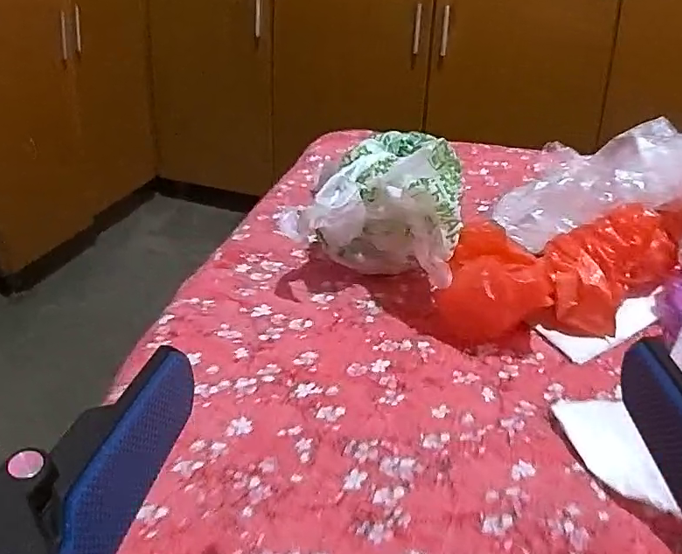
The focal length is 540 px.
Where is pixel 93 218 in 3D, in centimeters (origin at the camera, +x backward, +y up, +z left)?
(-129.6, 13.2, 65.0)

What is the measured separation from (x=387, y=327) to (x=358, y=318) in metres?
0.019

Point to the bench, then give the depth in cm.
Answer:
(323,502), 21.0 cm

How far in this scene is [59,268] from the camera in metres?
1.228

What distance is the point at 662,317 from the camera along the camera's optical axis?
0.825ft

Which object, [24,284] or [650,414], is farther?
[24,284]

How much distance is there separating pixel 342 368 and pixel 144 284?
1.032 meters

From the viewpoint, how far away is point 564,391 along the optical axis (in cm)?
26.0

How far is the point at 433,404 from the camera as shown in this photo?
25.7cm

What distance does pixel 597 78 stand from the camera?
37.49 inches

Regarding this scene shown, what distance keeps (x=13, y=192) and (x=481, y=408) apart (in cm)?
113.0

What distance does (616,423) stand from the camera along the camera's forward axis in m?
0.228

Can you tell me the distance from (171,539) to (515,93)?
1.062 metres

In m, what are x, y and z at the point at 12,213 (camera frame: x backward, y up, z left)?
(-1.037, 0.110, 0.738)

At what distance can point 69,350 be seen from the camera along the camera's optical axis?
1004mm

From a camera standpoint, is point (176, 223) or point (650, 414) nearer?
point (650, 414)

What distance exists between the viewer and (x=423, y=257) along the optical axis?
0.278 metres

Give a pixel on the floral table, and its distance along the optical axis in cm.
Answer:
(323, 415), 25.1 cm

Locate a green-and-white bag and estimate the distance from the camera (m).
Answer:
[394,205], 0.286 m

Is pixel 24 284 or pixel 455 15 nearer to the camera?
pixel 455 15
